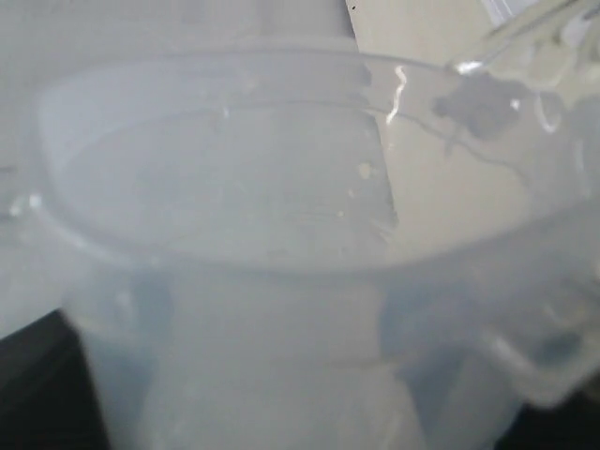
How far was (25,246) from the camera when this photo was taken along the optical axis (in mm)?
430

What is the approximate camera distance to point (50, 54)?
0.528 meters

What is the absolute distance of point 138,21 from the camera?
58.6 cm

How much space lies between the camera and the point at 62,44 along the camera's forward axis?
1.773ft

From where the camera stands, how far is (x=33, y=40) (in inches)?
21.16

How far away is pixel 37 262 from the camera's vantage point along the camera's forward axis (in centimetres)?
42.1

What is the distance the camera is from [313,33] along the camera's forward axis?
2.049 feet

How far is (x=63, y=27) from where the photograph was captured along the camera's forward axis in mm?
558
